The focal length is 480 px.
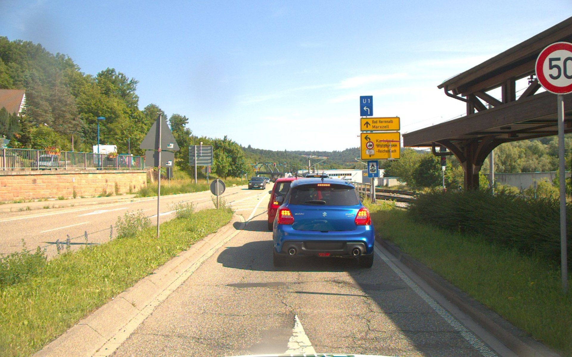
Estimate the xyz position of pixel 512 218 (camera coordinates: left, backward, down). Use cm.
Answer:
(-415, -900, 76)

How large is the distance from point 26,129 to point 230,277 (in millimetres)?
65919

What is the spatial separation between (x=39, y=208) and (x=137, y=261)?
1552 cm

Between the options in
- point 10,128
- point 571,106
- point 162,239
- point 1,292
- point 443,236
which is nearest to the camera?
point 1,292

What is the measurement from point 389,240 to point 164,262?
5.31m

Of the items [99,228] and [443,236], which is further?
[99,228]

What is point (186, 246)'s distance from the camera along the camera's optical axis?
30.5ft

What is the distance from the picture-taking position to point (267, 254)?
952 cm

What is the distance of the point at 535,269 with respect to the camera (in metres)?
7.06

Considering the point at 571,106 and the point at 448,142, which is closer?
the point at 571,106

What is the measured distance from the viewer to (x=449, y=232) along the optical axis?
1143 centimetres

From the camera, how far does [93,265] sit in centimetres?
663

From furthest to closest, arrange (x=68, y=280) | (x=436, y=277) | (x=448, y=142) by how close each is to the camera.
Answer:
(x=448, y=142) → (x=436, y=277) → (x=68, y=280)

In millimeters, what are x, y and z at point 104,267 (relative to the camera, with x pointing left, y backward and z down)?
(2592, -6685, 1215)

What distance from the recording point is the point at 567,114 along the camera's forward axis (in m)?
9.45

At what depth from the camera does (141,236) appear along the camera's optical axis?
10405mm

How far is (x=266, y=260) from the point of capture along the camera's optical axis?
29.3 ft

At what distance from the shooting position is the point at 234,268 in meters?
8.07

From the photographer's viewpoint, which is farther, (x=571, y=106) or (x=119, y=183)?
(x=119, y=183)

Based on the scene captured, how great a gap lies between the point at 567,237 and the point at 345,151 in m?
15.1

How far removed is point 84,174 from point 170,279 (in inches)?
953

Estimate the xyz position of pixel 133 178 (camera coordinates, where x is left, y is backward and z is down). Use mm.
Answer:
(11872, -36326, 207)

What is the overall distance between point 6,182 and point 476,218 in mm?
20792
